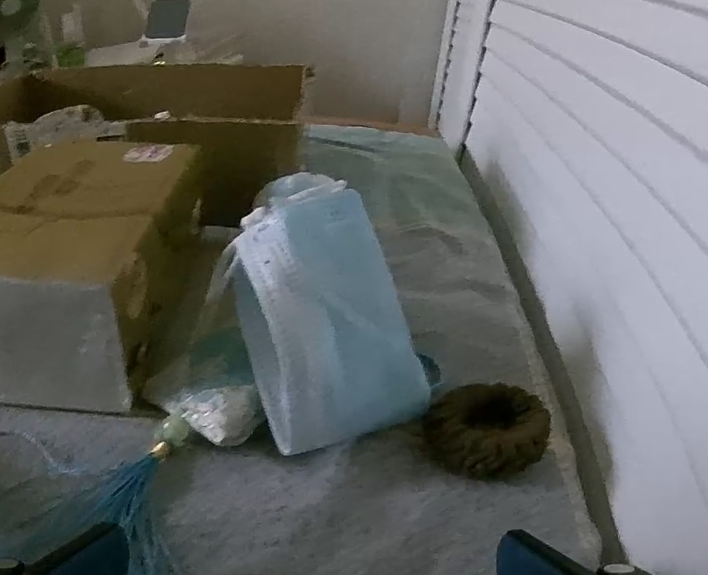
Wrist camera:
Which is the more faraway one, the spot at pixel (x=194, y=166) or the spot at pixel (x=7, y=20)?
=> As for the spot at pixel (x=194, y=166) and the spot at pixel (x=7, y=20), the farther away is the spot at pixel (x=7, y=20).
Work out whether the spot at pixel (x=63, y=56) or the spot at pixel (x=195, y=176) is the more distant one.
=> As for the spot at pixel (x=63, y=56) and the spot at pixel (x=195, y=176), the farther away is the spot at pixel (x=63, y=56).
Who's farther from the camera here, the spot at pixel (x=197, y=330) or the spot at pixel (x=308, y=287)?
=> Comparing the spot at pixel (x=197, y=330) with the spot at pixel (x=308, y=287), the object at greater depth is the spot at pixel (x=197, y=330).
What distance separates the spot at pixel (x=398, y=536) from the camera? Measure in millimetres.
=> The range from the camera to the spot at pixel (x=398, y=536) is 163 mm.
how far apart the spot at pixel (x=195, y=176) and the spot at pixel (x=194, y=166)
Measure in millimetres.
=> The straight-line distance between the spot at pixel (x=195, y=176) and the spot at pixel (x=194, y=166) is 5 mm.
